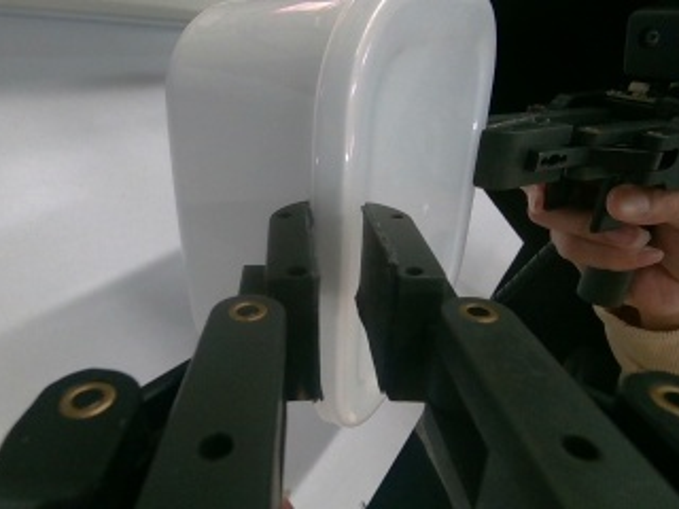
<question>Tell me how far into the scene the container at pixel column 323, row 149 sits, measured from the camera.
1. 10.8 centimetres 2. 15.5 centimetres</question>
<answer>1.</answer>
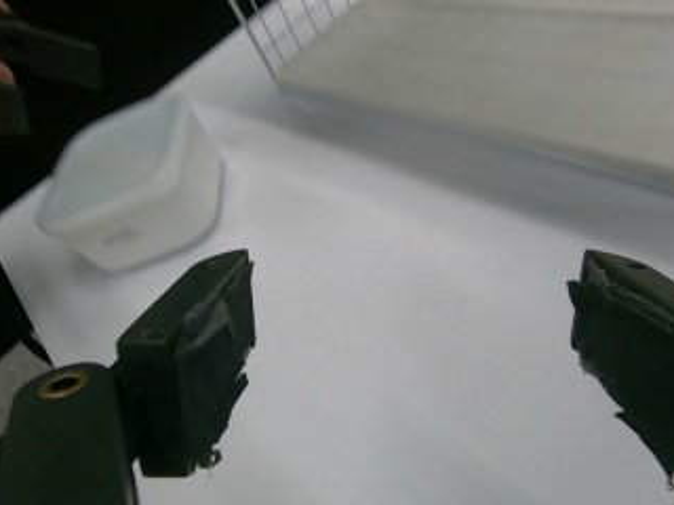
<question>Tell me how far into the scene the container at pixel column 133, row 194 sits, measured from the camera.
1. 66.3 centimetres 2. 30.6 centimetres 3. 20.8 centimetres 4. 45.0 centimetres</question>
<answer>2.</answer>
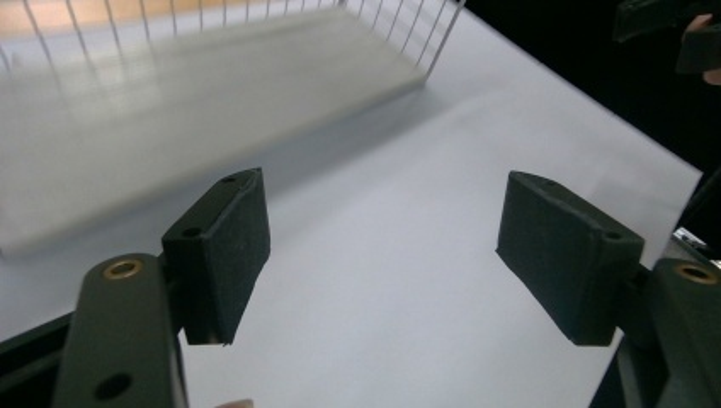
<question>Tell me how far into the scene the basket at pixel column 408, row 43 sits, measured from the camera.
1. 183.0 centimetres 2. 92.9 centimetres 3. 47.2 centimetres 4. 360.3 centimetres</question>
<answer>3.</answer>
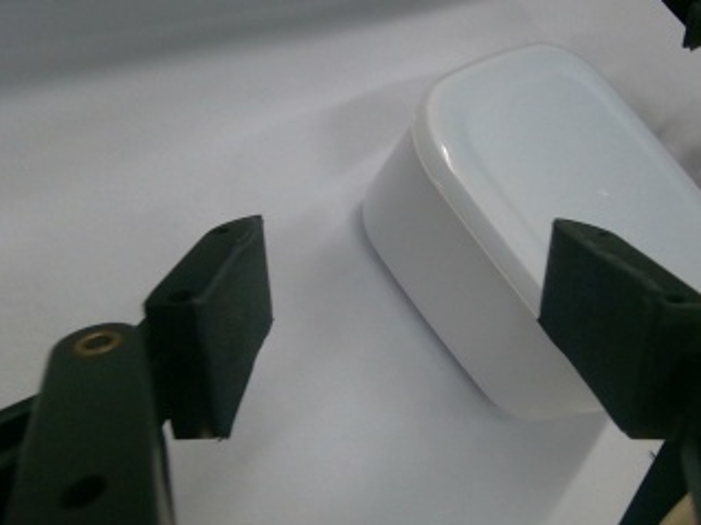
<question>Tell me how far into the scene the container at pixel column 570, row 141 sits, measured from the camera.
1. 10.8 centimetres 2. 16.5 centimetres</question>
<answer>2.</answer>
